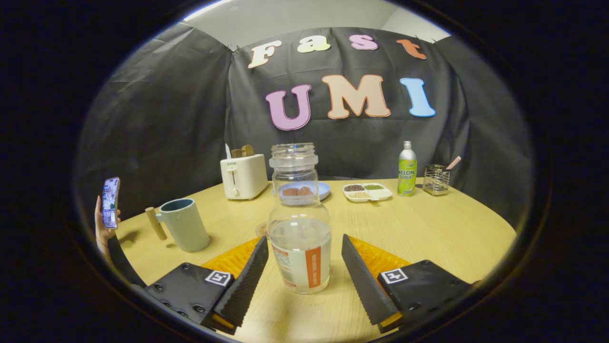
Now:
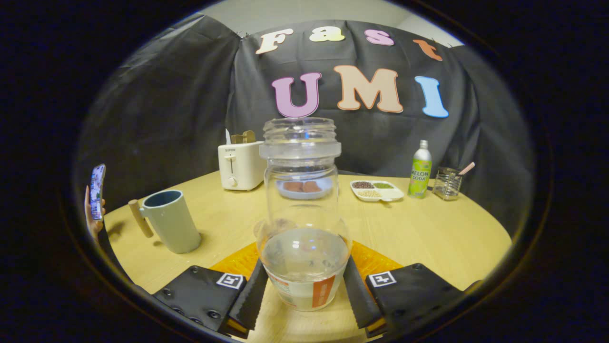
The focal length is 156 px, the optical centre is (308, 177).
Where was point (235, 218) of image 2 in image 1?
[239, 222]
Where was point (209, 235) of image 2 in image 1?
[217, 237]
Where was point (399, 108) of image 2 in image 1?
[387, 112]
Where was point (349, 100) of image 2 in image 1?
[339, 109]
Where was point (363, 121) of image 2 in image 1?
[353, 127]
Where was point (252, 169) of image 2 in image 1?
[253, 180]
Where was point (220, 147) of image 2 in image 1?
[222, 162]
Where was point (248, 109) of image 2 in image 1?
[245, 123]
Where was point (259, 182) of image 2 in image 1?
[260, 191]
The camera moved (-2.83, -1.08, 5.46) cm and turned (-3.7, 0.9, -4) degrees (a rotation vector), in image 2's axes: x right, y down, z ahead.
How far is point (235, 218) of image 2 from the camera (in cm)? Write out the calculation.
Same point in image 1: (239, 222)
Lens distortion: too large to triangulate
Estimated depth: about 36.0 cm
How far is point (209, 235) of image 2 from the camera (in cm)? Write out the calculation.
Same point in image 1: (217, 237)
Lens distortion: too large to triangulate
Estimated depth: about 27.5 cm
